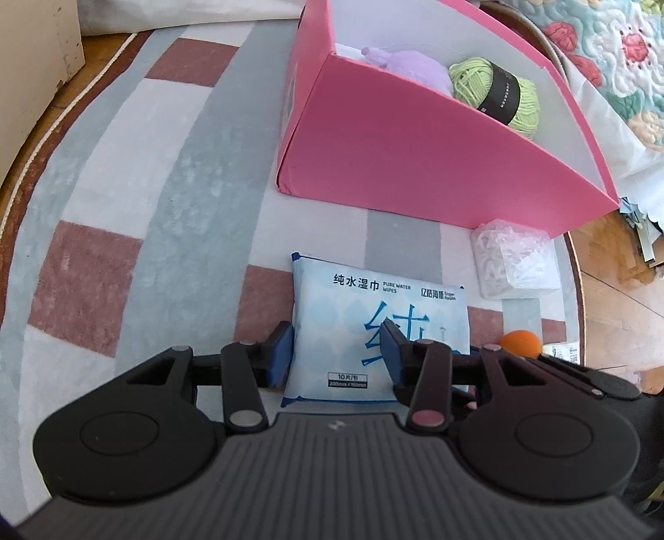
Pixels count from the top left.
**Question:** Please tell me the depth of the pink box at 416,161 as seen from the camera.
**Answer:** The camera is 159 mm from the pink box at 416,161.

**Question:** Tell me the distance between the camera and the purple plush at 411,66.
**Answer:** It's about 244 mm away.

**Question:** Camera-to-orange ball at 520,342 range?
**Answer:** It's about 185 mm away.

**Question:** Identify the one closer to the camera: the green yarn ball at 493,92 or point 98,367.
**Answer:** I'd say point 98,367.

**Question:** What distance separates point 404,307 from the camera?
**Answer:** Looks like 166 mm.

